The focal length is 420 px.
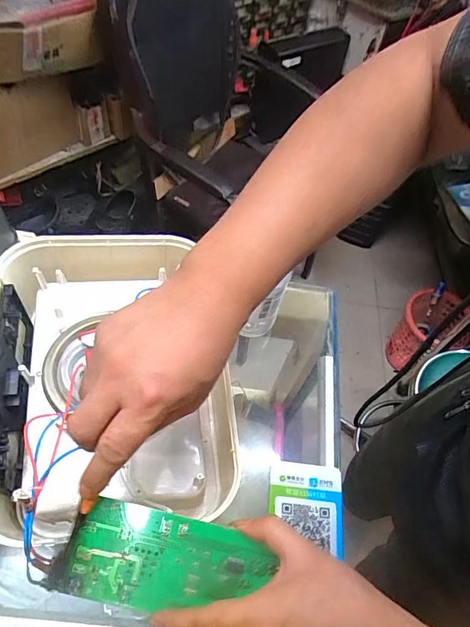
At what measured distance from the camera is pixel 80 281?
1.766ft

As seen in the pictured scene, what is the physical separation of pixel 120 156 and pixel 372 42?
0.988m

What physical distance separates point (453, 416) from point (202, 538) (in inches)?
13.37

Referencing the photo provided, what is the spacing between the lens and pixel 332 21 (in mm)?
1897

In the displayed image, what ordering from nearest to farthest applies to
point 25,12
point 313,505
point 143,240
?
point 313,505, point 143,240, point 25,12

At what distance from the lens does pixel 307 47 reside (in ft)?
5.573

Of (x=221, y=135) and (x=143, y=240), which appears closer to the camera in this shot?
(x=143, y=240)

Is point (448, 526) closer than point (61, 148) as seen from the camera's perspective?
Yes

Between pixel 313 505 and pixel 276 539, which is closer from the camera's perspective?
pixel 276 539

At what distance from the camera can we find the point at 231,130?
5.765ft

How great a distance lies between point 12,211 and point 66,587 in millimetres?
1345

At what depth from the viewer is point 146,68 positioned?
142.1cm

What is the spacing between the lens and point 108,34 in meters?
1.235

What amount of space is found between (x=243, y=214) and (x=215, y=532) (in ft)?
0.789

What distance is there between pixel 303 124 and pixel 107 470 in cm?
29.5

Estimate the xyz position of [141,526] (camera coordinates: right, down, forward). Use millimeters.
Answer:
(-73, 168, 296)

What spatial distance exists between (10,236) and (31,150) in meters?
0.743

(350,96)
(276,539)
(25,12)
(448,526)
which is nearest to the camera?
(276,539)

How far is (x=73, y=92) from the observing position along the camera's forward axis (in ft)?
4.244

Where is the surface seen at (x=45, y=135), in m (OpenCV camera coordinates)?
(-0.538, -0.466, 1.310)

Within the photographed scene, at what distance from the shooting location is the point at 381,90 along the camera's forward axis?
342 mm

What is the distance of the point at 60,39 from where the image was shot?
44.86 inches

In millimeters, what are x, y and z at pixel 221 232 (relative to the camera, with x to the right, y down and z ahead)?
(-10, -50, 317)
